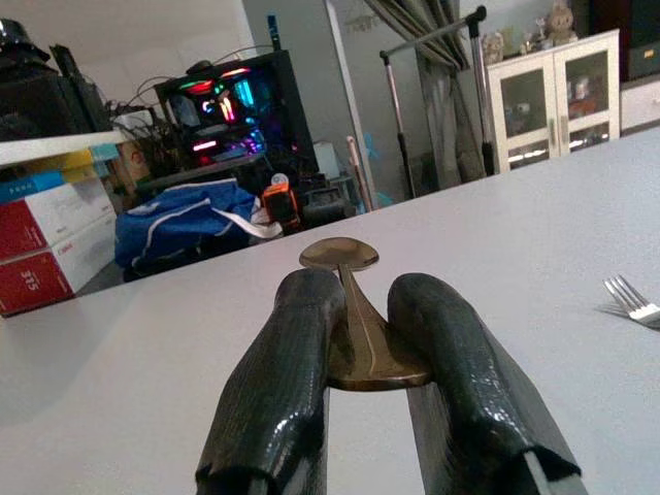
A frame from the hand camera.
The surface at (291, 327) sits 73 mm from the camera.
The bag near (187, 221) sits 848 mm from the camera.
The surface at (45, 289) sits 812 mm from the camera.
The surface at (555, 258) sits 461 mm from the camera.
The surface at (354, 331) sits 93 mm from the camera.
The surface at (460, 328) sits 73 mm from the camera.
